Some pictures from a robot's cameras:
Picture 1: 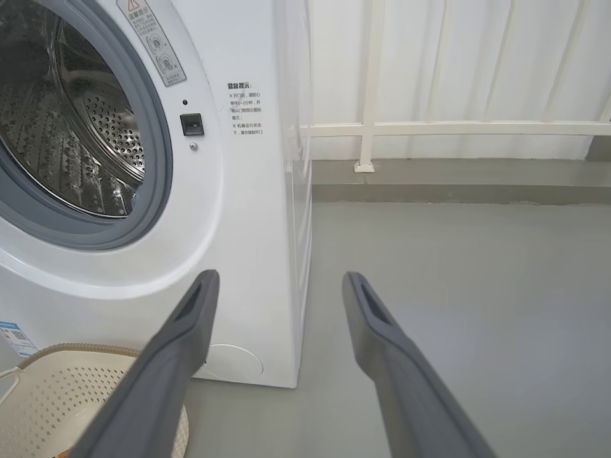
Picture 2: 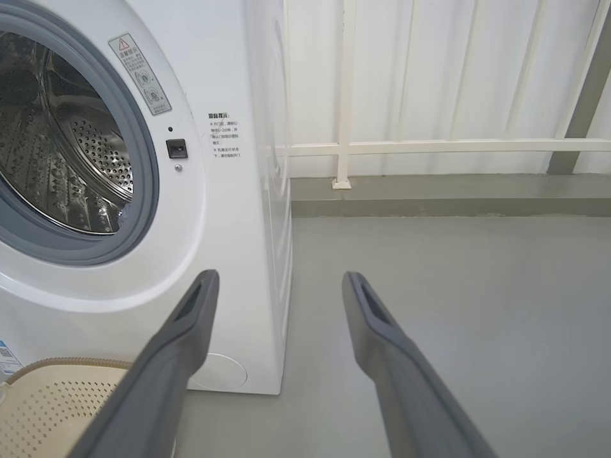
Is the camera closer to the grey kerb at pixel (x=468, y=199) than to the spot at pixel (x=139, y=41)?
no

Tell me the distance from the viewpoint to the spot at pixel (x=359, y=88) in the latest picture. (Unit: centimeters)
101.8cm, roughly.

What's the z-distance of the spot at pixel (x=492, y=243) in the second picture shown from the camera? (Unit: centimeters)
About 96.4cm from the camera.

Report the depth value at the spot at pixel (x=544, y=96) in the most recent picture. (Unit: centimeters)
About 104.6cm from the camera.

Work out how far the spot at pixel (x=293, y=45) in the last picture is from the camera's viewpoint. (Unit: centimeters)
Looks like 93.7cm.

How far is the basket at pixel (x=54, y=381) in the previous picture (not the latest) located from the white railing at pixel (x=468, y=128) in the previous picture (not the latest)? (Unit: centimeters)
The distance is about 120.9cm.

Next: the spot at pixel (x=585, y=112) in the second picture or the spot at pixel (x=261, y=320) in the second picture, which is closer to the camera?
Pretty sure it's the spot at pixel (x=261, y=320) in the second picture.

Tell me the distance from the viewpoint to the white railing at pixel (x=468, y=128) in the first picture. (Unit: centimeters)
Approximately 101.9cm.

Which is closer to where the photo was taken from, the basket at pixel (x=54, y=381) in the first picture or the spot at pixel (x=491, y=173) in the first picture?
The basket at pixel (x=54, y=381) in the first picture is nearer.

